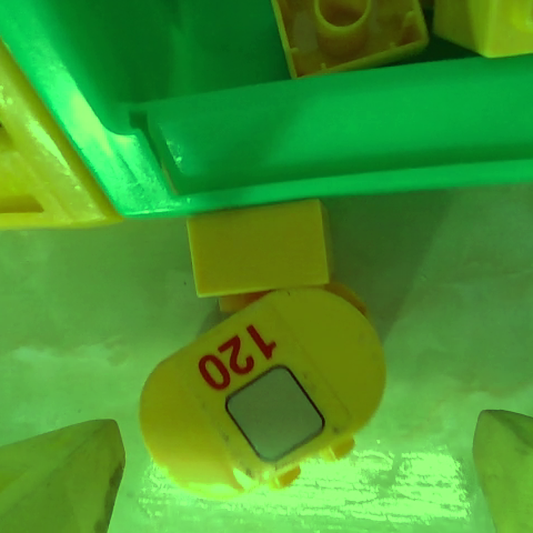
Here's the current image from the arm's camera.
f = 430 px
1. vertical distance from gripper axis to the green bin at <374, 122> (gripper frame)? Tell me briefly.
Go 6.2 cm up.
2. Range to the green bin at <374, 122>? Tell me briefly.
That's 8.4 cm.
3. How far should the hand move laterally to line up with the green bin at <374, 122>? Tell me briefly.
1.5 cm right, more or less.
